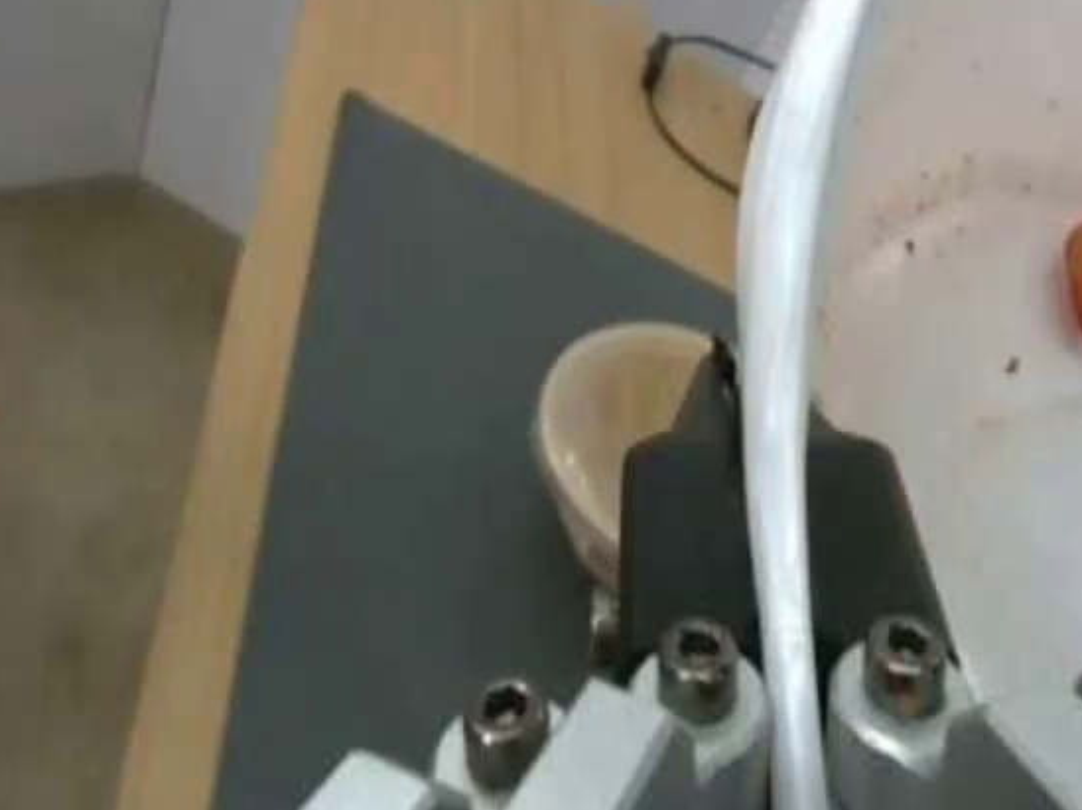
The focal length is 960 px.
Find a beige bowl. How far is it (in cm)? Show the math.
Position in the image: (615, 383)
Endpoints: (564, 526), (642, 323)
Apparent size = √((642 - 564)² + (526 - 323)²) = 217 px
Real size ≈ 12.7 cm
Depth = focal length · real size / apparent size = 960 · 12.7 / 217 = 56.2 cm
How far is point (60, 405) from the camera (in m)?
1.256
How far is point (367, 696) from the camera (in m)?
0.479
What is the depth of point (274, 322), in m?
0.568
